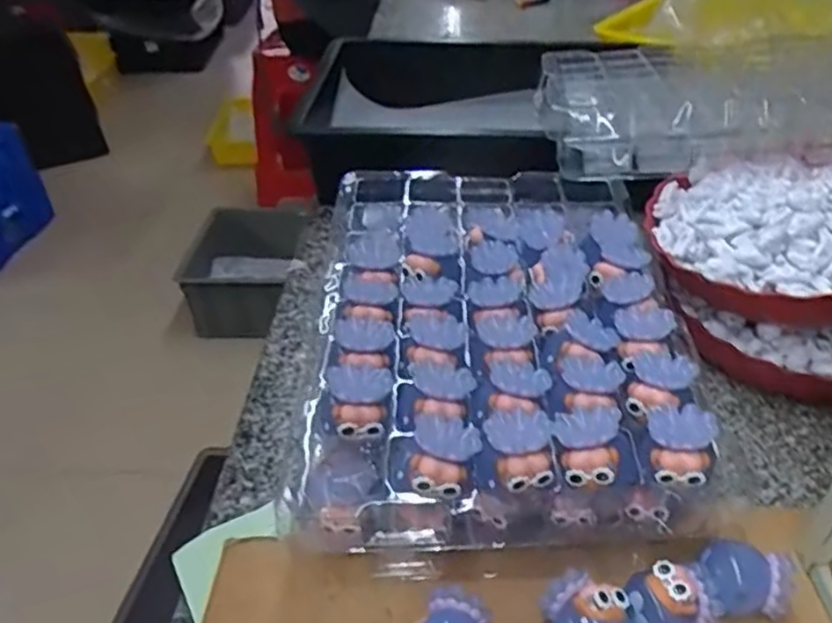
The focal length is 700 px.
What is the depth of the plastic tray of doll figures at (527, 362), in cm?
52.3
